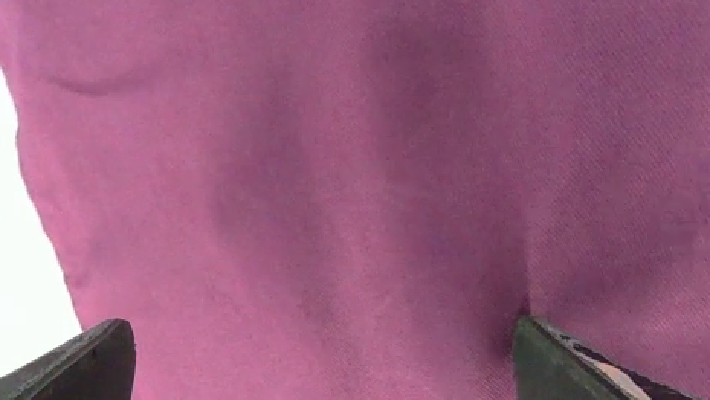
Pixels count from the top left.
Is the cloth at (416, 107) right of the gripper or left of it? Right
How much more must the gripper move forward for its fingers to be level with the cloth at (416, 107)? Approximately 3.3 centimetres
